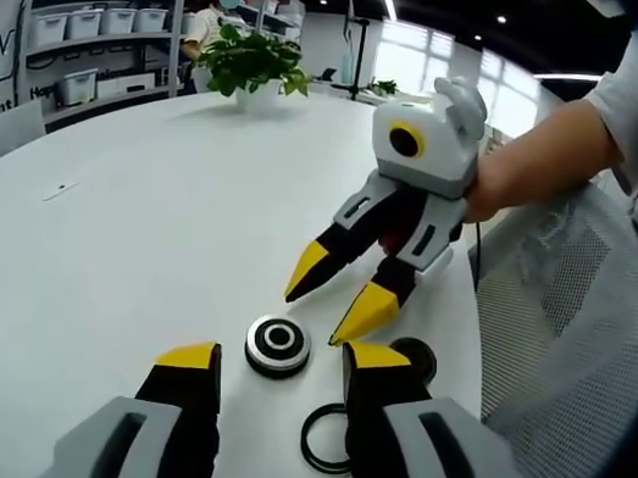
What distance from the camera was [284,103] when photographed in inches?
40.55

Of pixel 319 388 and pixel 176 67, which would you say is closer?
pixel 319 388

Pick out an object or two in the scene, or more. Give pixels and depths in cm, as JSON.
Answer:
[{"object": "wheel", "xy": [277, 345], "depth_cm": 14.8}]

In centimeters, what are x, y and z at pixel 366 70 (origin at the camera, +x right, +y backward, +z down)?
(104.7, -437.1, -337.7)

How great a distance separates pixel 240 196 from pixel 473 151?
0.879ft

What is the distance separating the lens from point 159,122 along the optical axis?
1.881 ft

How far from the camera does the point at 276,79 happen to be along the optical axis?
70.1cm

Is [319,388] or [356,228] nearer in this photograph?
[319,388]

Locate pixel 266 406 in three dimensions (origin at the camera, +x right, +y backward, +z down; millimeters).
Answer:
(-29, -131, 103)

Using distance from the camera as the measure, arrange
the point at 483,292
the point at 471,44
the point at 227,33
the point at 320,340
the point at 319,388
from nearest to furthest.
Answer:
the point at 319,388 → the point at 320,340 → the point at 483,292 → the point at 227,33 → the point at 471,44

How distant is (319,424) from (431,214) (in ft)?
0.511

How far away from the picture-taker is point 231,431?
11.3cm

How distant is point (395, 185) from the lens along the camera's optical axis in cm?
19.8

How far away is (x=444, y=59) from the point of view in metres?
3.822

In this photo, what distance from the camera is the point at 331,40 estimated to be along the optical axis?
3.964 m

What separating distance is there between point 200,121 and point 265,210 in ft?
1.637

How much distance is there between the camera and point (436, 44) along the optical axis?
12.187 ft

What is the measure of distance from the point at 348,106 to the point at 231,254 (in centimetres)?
130.6
